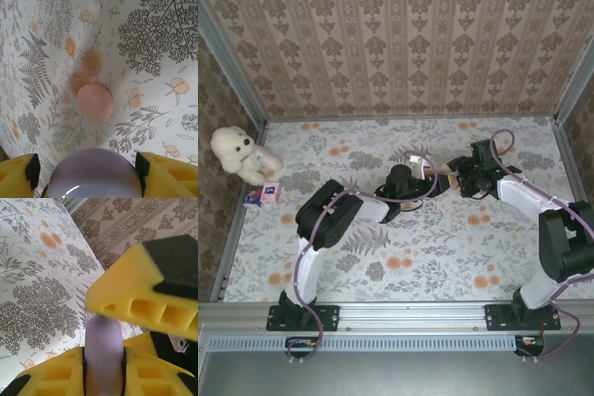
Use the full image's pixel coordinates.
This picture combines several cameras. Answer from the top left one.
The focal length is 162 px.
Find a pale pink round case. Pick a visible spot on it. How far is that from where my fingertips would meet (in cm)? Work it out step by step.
Where the fingertips would meet: pixel (87, 160), depth ≈ 9.3 cm
Pale pink round case: pixel (95, 102), depth ≈ 18.3 cm
Ahead = object depth − fingertip depth = 18.3 − 9.3 = 9.0 cm
Right of the fingertips ≈ 1.0 cm
Down from the fingertips ≈ -3.1 cm
Total distance = √(ahead² + right² + down²) = √(9.0² + 1.0² + (-3.1)²) = 9.6 cm
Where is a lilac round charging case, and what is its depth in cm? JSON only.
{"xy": [95, 179], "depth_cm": 7.4}
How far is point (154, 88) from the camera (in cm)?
15.3
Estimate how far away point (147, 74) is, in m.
0.152
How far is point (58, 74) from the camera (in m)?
0.243
